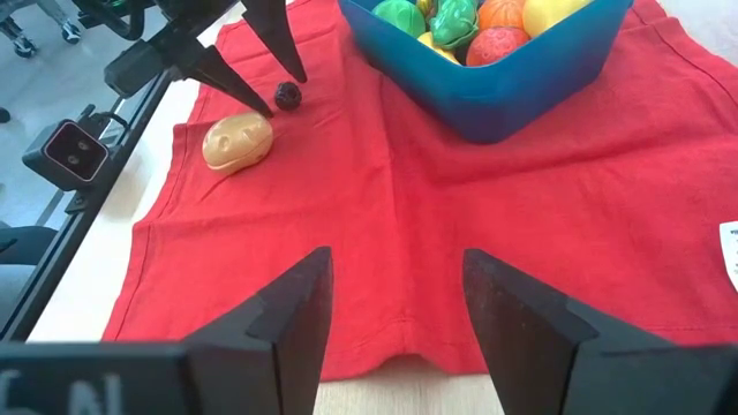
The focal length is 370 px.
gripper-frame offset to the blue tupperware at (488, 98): right: 0.057 m, then up: 0.039 m, then forward: 0.120 m
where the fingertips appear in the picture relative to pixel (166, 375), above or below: above
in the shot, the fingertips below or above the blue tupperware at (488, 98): below
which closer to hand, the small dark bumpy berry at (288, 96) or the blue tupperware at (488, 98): blue tupperware
